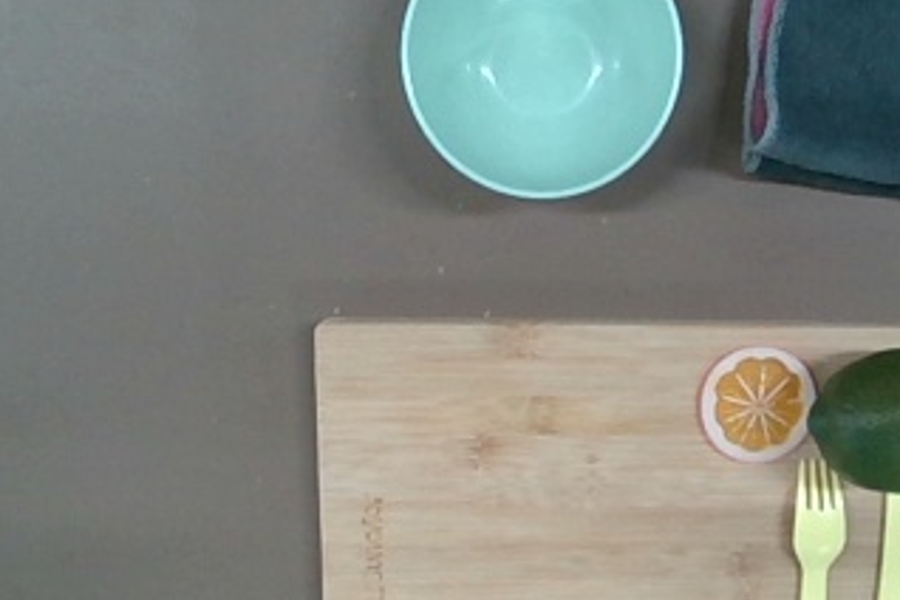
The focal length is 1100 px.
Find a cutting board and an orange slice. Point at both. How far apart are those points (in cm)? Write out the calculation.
Cutting board: at (564, 584), depth ≈ 55.6 cm
Orange slice: at (759, 391), depth ≈ 53.5 cm
Gap across the image ≈ 13.7 cm
Depth gap = 55.6 − 53.5 = 2.1 cm
Straight-line distance = √(gap across the image² + depth gap²) = √(13.7² + 2.1²) = 13.9 cm
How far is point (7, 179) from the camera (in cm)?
52.6
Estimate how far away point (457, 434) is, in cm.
54.0
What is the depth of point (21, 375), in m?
0.54
